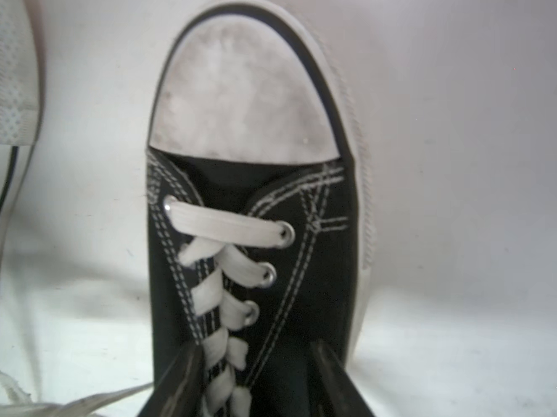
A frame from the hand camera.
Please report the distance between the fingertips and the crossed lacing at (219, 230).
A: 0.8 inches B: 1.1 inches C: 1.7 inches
C: 1.7 inches
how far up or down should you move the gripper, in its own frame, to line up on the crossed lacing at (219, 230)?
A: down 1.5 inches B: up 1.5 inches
B: up 1.5 inches
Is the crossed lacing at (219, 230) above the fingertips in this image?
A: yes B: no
A: yes
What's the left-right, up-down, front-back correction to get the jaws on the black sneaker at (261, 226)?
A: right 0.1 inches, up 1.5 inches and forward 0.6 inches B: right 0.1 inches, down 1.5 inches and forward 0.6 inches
A: right 0.1 inches, up 1.5 inches and forward 0.6 inches
